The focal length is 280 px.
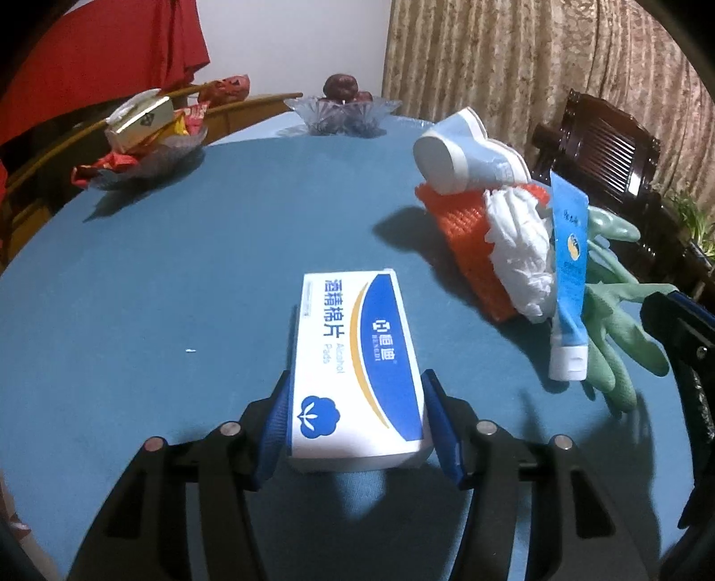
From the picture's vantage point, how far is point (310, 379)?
0.343 feet

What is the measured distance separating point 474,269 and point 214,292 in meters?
0.193

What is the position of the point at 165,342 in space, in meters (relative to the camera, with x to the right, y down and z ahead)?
(-0.132, 0.026, 0.153)

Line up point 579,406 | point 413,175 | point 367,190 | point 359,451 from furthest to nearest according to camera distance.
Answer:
point 413,175 → point 367,190 → point 579,406 → point 359,451

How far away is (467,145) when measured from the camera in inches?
6.45

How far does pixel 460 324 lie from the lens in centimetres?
17.6

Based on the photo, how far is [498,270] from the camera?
0.164 metres

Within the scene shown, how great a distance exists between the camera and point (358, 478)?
109 millimetres

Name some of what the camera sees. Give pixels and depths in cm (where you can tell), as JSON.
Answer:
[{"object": "blue table", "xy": [187, 267], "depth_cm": 20.4}, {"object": "orange net", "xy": [464, 241]}, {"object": "cup", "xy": [464, 154], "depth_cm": 15.8}]

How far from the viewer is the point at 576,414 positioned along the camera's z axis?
126 millimetres

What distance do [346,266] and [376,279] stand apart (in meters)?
0.073

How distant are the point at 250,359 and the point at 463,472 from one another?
128 mm

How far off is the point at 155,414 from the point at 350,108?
1.881 ft

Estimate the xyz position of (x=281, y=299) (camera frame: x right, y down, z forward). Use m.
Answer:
(-0.052, -0.003, 0.184)

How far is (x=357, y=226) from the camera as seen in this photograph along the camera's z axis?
25.1 cm

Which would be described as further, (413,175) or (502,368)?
(413,175)

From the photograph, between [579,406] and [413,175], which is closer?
[579,406]

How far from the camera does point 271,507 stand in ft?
0.313
